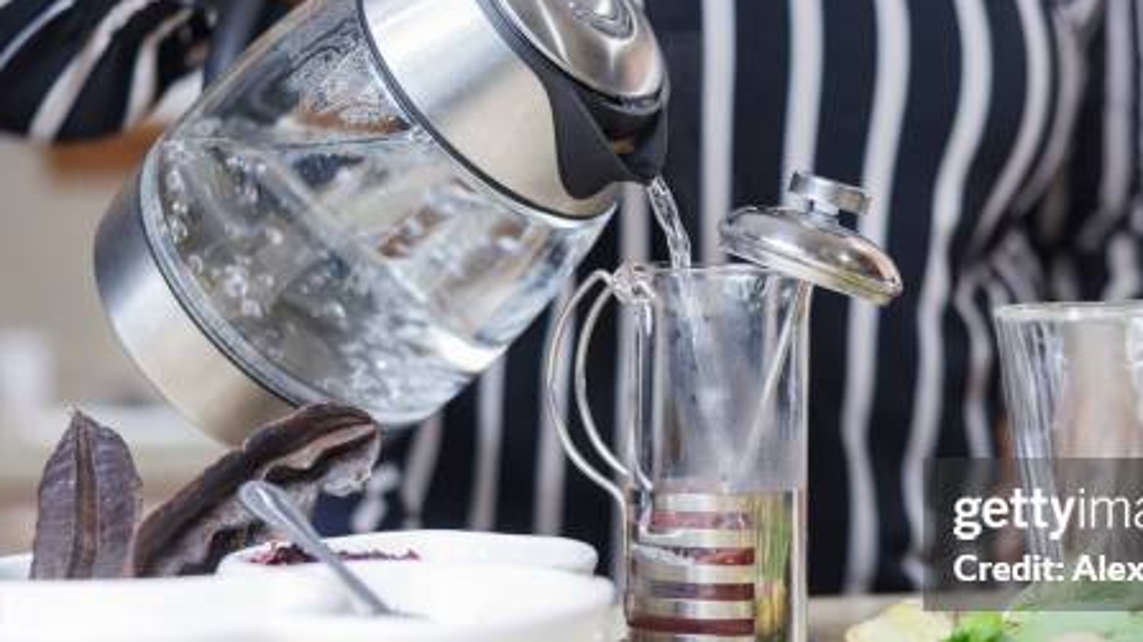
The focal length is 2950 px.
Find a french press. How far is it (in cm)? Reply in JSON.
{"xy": [717, 441], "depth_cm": 113.4}
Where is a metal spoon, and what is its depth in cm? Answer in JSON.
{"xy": [310, 540], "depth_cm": 103.7}
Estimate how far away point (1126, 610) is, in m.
1.092
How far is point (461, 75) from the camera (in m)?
1.104
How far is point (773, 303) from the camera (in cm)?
114.2
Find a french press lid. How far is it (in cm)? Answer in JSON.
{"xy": [814, 239], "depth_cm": 108.7}
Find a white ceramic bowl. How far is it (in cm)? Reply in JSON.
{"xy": [448, 551], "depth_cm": 113.4}
